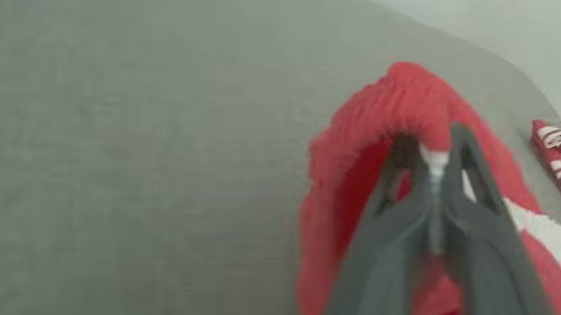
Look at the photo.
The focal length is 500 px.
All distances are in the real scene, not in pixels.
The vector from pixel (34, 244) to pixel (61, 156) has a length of 3.3 centimetres.
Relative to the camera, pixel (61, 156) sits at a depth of 19.3 centimetres.
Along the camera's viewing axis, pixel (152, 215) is 19.9 centimetres out.
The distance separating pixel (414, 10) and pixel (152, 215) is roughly 63.7 centimetres.
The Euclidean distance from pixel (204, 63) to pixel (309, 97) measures 6.3 centimetres.
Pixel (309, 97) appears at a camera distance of 29.5 centimetres.
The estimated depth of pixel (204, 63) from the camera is 26.3 centimetres.
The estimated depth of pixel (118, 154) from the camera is 20.5 centimetres.
